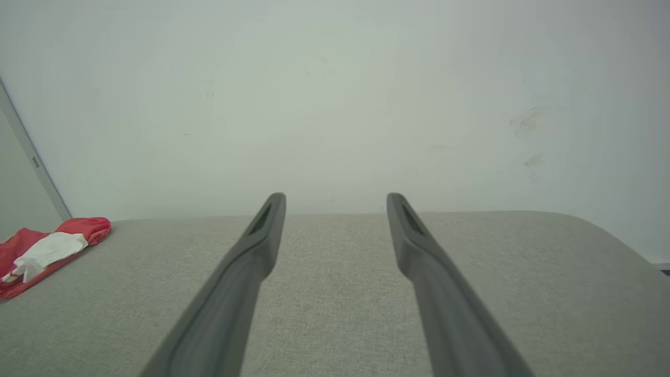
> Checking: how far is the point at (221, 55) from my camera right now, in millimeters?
The depth is 607 mm.
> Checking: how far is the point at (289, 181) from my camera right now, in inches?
Close to 27.7 in.
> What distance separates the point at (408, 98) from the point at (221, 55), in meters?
0.455 m or so.
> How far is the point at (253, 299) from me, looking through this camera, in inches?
The point at (253, 299) sits about 3.0 in away.
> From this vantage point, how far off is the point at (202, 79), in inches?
That's 25.0 in.
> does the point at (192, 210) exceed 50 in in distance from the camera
Nope
